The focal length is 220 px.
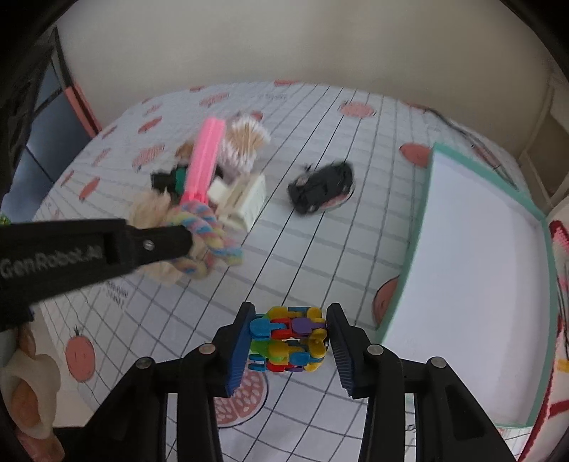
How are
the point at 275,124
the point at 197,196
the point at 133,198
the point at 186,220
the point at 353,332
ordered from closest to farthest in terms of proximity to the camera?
the point at 353,332 → the point at 186,220 → the point at 197,196 → the point at 133,198 → the point at 275,124

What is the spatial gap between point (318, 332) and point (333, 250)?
0.10 meters

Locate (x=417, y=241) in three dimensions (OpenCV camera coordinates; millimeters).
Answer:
(102, -7, 151)

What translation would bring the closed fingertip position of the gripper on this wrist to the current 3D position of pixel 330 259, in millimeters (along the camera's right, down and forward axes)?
(35, -29, 56)

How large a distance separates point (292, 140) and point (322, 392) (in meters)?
0.29

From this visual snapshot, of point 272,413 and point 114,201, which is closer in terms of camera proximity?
point 272,413

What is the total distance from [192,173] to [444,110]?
56.5cm

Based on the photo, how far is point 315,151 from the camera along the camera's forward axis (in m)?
0.26

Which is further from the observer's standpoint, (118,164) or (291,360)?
(118,164)

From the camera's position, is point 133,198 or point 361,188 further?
point 133,198

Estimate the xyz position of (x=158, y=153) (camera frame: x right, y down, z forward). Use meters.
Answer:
(-0.230, -0.171, 0.309)

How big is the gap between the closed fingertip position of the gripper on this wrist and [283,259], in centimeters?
6.7

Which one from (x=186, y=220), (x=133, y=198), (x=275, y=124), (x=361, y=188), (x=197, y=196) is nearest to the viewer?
(x=186, y=220)

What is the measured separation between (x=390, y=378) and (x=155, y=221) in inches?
8.14

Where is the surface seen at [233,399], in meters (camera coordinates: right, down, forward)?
(-0.042, 0.114, 0.136)

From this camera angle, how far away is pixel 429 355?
133mm

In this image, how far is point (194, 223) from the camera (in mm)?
124

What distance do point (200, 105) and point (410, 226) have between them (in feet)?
1.62

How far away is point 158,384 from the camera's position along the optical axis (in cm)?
6.2

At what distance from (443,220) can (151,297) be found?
310 millimetres

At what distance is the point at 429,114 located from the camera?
308 mm

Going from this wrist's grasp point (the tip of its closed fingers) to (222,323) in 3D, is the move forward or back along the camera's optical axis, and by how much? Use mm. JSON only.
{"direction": "forward", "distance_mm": 37}

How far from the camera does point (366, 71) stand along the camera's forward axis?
0.37 meters

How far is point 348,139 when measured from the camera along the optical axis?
0.873 ft

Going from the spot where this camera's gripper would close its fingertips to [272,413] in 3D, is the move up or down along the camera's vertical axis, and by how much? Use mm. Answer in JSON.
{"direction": "down", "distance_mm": 84}

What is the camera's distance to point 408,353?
0.14 meters

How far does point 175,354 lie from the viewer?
0.15 m
